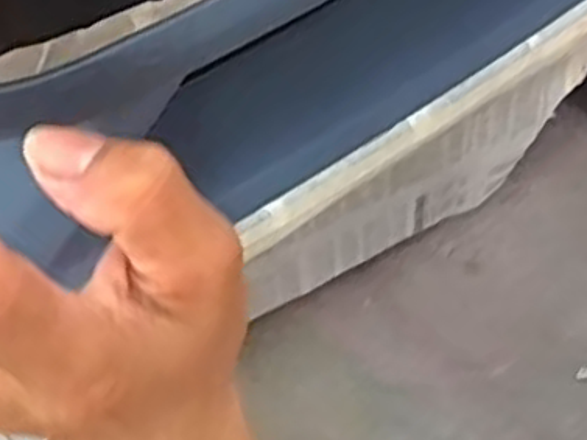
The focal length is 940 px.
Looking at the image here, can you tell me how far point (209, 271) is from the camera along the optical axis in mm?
233

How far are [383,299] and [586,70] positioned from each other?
0.731 ft

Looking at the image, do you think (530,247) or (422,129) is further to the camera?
(530,247)

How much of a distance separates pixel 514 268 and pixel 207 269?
0.545 metres

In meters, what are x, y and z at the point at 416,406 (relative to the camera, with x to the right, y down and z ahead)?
(0.091, 0.138, 0.685)

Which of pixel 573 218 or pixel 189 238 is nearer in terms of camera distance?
pixel 189 238

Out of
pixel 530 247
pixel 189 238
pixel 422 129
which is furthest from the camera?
pixel 530 247

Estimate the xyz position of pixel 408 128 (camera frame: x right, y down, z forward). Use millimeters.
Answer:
(67, -53, 551)

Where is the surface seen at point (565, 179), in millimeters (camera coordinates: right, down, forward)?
(222, -32, 770)

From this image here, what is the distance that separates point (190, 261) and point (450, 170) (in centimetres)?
45.6

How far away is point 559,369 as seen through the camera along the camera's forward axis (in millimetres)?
700

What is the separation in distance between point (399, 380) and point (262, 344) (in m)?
0.109

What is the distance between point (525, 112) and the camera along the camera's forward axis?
0.652 m

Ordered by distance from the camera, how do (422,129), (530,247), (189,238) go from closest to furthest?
(189,238)
(422,129)
(530,247)

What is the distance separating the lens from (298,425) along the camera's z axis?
2.233 feet

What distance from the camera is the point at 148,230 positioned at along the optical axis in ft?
0.724

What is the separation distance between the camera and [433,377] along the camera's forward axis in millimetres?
697

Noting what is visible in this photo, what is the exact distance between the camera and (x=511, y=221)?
0.758 m

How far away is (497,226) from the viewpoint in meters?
0.756

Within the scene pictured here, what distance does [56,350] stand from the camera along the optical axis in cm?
19.6

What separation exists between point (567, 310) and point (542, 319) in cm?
2.2

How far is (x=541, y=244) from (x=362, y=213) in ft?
0.606

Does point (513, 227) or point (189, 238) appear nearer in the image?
point (189, 238)
